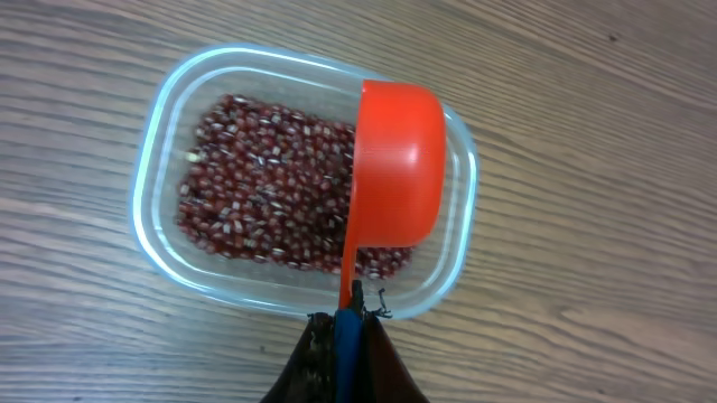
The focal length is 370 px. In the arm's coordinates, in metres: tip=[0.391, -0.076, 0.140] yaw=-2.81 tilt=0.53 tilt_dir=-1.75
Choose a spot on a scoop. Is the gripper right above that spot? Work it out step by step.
Scoop: pixel (399, 146)
Going straight down, the gripper lands at: (299, 267)
Error right in the image ≈ 0.017 m
Error up in the image ≈ 0.052 m
Image right, in the arm's axes = (cos(yaw), sin(yaw)) = (cos(-2.81), sin(-2.81)) = (-0.946, -0.326)
Image up, in the arm's axes = (-sin(yaw), cos(yaw)) = (0.326, -0.946)
Move = error right · image right + error up · image up = 0.017 · (-0.946, -0.326) + 0.052 · (0.326, -0.946) = (0.001, -0.055) m
Target = tip + move = (0.391, -0.076) + (0.001, -0.055) = (0.392, -0.131) m
Length of the move = √(0.001² + (-0.055)²) = 0.055 m
Lined up (within 0.02 m)? 0.055 ≥ 0.02, so no
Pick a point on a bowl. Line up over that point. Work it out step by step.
Bowl: pixel (312, 83)
Going straight down, the gripper lands at: (299, 267)
Error right in the image ≈ 0.001 m
Error up in the image ≈ 0.094 m
Image right, in the arm's axes = (cos(yaw), sin(yaw)) = (cos(-2.81), sin(-2.81)) = (-0.946, -0.326)
Image up, in the arm's axes = (-sin(yaw), cos(yaw)) = (0.326, -0.946)
Move = error right · image right + error up · image up = 0.001 · (-0.946, -0.326) + 0.094 · (0.326, -0.946) = (0.030, -0.089) m
Target = tip + move = (0.391, -0.076) + (0.030, -0.089) = (0.421, -0.165) m
Length of the move = √(0.030² + (-0.089)²) = 0.094 m
Lined up before the move (within 0.02 m)? 0.094 ≥ 0.02, so no
